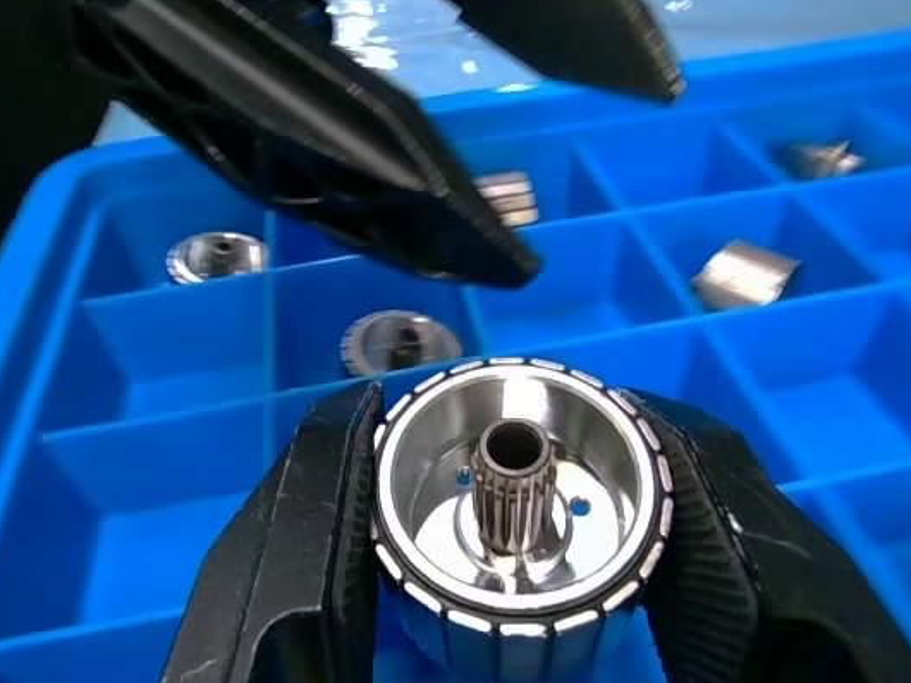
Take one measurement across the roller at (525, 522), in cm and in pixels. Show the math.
Real size ~ 3.3 cm
Edge pixels: (373, 522), (671, 522)
Size in the image = 671 - 373 = 298 px
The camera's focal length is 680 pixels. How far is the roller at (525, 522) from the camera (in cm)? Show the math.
Distance = focal length * real size / size in the image = 680 * 3.3 / 298 = 7.5 cm
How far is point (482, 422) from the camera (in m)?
0.090
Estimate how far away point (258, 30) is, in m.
0.085
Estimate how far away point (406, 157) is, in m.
0.085
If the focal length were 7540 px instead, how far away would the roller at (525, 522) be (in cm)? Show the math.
Distance = focal length * real size / size in the image = 7540 * 3.3 / 298 = 83.5 cm
